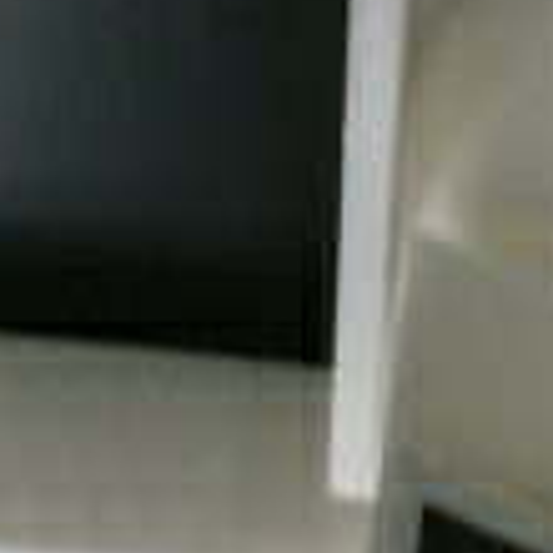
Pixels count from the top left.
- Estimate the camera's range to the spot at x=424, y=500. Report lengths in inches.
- Approximately 3.4 inches.
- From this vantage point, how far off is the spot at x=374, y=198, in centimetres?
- About 11.5 centimetres.
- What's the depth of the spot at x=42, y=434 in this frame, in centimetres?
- Roughly 16.5 centimetres from the viewpoint.
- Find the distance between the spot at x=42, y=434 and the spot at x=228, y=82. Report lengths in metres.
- Roughly 0.058 metres.
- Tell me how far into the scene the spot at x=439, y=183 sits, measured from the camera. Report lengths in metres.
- I'd estimate 0.116 metres.
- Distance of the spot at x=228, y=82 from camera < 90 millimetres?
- no
